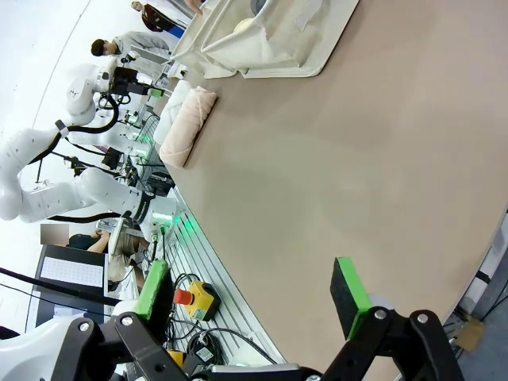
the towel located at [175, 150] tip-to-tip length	21.3 cm
